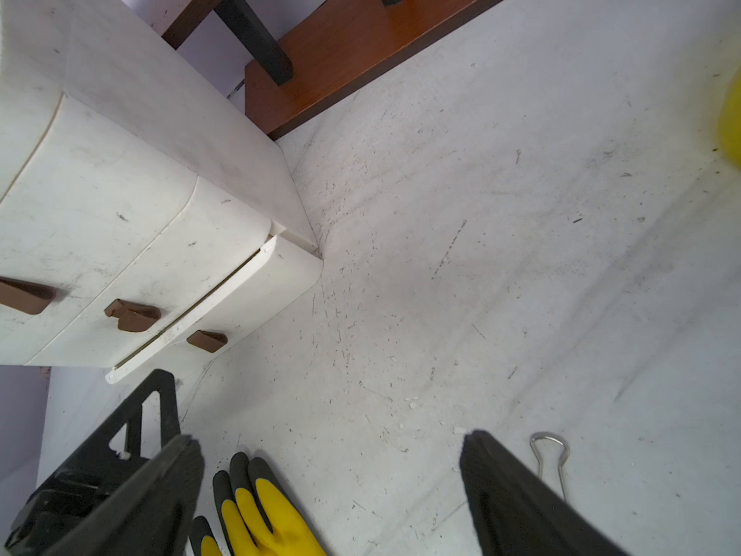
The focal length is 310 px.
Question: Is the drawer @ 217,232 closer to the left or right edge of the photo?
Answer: left

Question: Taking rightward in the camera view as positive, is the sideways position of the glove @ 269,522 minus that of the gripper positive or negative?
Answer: negative

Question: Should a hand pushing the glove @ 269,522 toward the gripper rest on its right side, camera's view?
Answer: no

